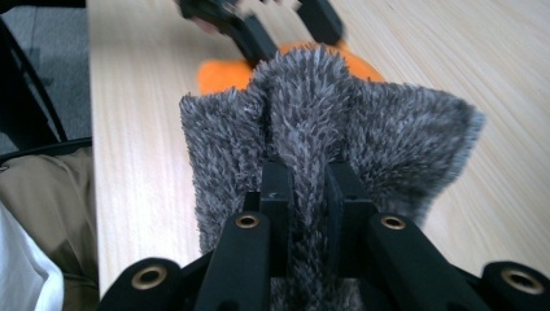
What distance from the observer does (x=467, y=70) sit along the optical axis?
0.295 metres

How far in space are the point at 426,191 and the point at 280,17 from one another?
0.944 ft

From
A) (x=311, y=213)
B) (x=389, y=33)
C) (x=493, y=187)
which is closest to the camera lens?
(x=311, y=213)

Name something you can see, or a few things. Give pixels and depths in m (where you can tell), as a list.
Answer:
- orange toy (215, 73)
- grey cloth (324, 130): 0.090 m

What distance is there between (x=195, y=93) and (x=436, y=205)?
8.75 inches

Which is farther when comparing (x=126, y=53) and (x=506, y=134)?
(x=126, y=53)

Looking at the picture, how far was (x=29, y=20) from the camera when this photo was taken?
1307 millimetres

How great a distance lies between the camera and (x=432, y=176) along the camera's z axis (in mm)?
93

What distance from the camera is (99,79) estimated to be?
0.261 metres

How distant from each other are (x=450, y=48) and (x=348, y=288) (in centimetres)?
32.8

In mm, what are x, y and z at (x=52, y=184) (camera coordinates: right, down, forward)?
(-226, 30, 285)

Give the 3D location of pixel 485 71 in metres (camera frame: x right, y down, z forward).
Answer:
(0.223, -0.089, 0.296)

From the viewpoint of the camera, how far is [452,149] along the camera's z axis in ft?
0.289

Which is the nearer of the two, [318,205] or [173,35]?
[318,205]

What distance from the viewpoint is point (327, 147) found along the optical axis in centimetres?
9.1

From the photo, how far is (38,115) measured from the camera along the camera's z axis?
0.404 m

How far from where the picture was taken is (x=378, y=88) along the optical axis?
0.310 ft

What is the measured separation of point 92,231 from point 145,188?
121 millimetres
